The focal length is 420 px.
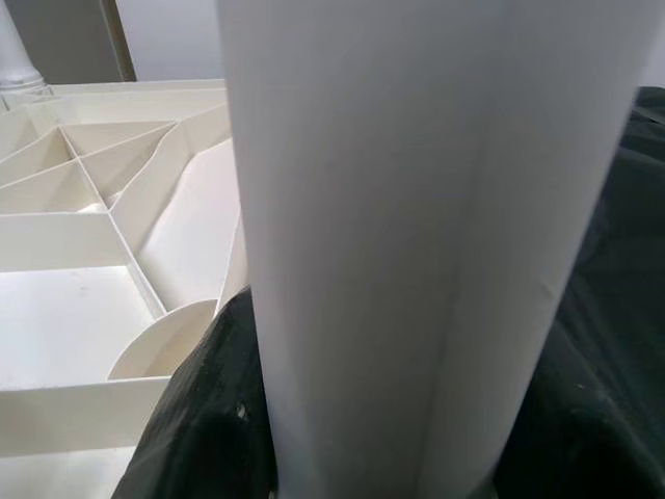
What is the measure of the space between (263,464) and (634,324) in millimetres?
183

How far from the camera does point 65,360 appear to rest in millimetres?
186

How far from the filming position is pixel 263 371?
0.06 metres

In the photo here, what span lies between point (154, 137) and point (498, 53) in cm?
35.7

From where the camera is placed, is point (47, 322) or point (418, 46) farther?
point (47, 322)

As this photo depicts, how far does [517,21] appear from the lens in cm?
4.2

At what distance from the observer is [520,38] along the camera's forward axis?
0.04 metres

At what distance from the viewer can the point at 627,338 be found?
173 mm

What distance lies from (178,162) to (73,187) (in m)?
0.09

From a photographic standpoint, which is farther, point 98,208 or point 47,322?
point 98,208

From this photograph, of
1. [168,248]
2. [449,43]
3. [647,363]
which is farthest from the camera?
[168,248]

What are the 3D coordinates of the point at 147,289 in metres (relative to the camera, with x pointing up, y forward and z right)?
(-0.024, 0.212, -0.093)

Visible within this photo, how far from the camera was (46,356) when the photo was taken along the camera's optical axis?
0.618 feet

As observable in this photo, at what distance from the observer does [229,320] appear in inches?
2.63

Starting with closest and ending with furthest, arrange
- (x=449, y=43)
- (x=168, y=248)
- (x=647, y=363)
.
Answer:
(x=449, y=43) → (x=647, y=363) → (x=168, y=248)

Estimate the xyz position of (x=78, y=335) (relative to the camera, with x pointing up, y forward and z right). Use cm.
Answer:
(-4.4, 20.1, -12.1)

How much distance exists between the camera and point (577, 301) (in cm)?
19.2

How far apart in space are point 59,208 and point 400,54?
0.32 metres

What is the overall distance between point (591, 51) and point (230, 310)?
6.0 centimetres

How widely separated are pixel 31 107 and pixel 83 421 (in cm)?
41.2

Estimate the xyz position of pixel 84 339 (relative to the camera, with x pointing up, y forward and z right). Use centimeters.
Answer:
(-4.5, 19.7, -11.6)

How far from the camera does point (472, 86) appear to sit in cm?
4.5
